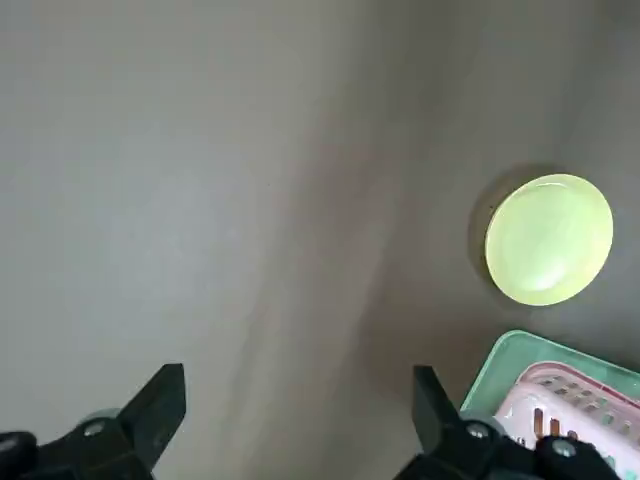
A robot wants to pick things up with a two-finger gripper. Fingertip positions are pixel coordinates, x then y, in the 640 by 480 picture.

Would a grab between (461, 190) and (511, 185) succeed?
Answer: No

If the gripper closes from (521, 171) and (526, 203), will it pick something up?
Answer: Yes

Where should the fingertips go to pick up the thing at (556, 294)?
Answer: [[570, 224], [615, 210]]

